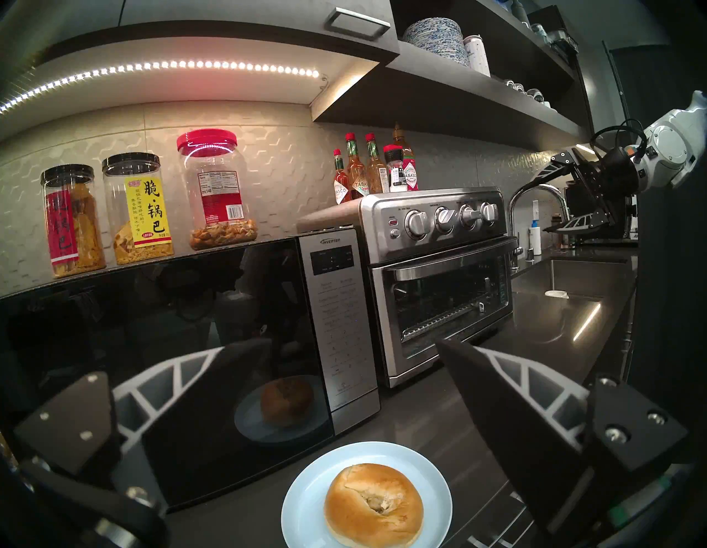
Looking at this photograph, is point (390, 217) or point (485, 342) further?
point (485, 342)

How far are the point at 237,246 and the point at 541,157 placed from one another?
77.18 inches

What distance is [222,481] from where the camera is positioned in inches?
11.48

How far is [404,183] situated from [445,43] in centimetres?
46.5

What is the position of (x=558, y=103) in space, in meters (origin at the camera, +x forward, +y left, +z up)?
(1.323, -1.206, 0.998)

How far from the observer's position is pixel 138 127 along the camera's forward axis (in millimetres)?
505

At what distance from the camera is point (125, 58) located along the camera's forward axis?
0.315 m

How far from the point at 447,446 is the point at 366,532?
0.174 metres

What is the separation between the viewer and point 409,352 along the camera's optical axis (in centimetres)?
46.9

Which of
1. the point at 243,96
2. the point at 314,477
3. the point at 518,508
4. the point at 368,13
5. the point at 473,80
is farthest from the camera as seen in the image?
the point at 473,80

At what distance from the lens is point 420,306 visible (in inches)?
19.92

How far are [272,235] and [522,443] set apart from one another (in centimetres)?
69.7

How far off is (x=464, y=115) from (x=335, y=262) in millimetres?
774

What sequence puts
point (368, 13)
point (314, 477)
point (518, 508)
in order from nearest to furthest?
point (518, 508) → point (314, 477) → point (368, 13)

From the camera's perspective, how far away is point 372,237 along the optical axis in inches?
16.14

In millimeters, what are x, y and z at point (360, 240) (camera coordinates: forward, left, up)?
(423, -11, 53)

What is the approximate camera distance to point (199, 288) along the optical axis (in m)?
0.268

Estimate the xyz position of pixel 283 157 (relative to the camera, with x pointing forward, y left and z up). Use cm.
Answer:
(69.4, 18.6, 31.0)

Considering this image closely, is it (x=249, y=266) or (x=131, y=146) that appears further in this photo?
(x=131, y=146)

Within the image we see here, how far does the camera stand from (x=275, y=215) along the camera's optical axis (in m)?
0.697

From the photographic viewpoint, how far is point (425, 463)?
0.984 ft

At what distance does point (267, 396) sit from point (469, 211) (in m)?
0.465

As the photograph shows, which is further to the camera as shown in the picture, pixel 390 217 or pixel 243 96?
pixel 243 96
